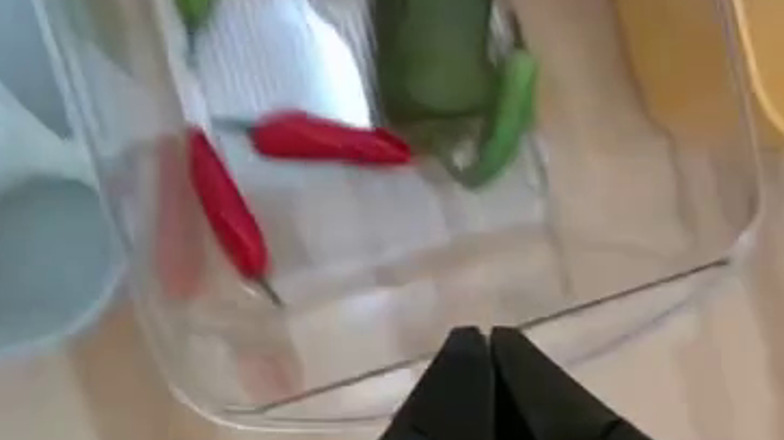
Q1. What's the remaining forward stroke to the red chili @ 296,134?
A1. approximately 5.8 inches

